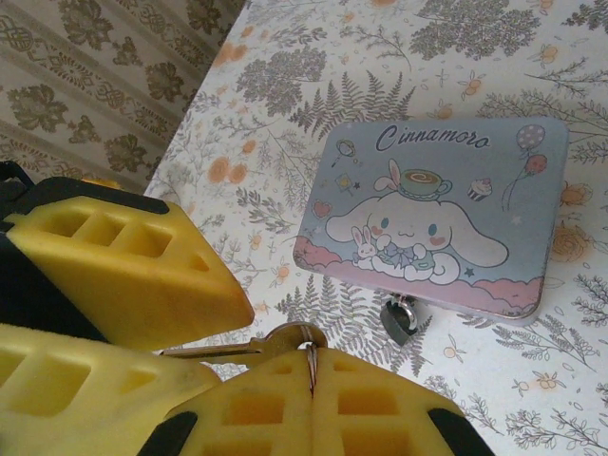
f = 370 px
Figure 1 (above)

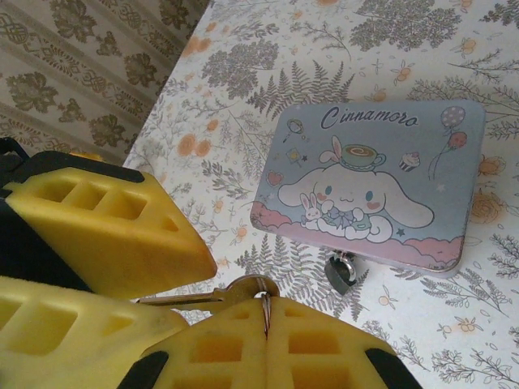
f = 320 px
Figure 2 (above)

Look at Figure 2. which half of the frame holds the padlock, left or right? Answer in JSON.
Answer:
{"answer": "right"}
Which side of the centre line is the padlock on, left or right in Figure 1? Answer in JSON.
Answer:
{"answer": "right"}
